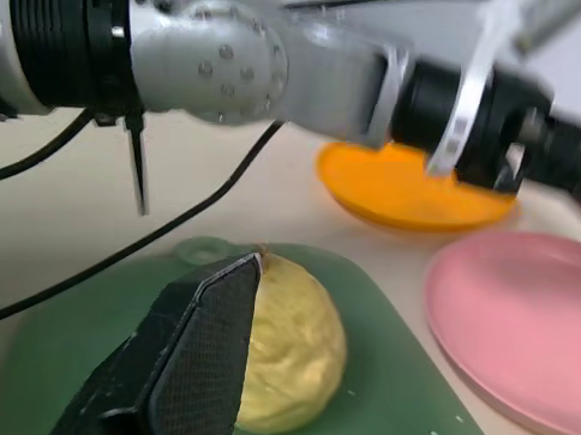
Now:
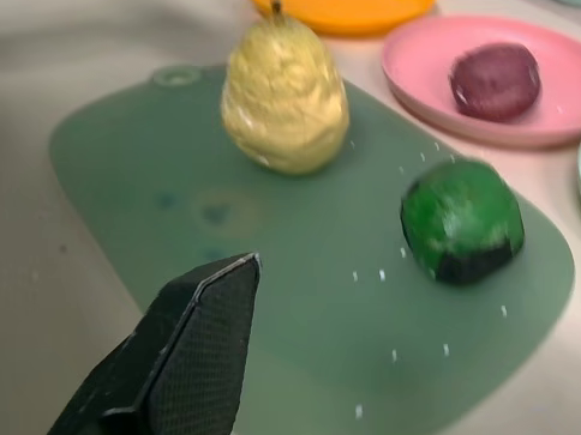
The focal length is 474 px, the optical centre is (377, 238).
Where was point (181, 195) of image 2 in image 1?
hidden
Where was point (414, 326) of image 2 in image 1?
out of view
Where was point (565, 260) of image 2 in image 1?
out of view
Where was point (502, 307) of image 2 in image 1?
out of view
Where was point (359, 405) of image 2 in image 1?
out of view
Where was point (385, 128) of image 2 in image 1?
[402, 374]
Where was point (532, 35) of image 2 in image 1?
out of view
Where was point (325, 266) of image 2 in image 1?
out of view
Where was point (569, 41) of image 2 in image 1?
out of view
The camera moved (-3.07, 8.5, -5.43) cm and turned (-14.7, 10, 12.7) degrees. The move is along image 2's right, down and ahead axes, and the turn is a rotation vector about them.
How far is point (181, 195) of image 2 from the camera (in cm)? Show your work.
Same point in image 1: hidden, so can't triangulate
Depth ≈ 26.8 cm
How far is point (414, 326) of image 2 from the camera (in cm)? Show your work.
Same point in image 1: out of view, so can't triangulate
Depth ≈ 21.8 cm
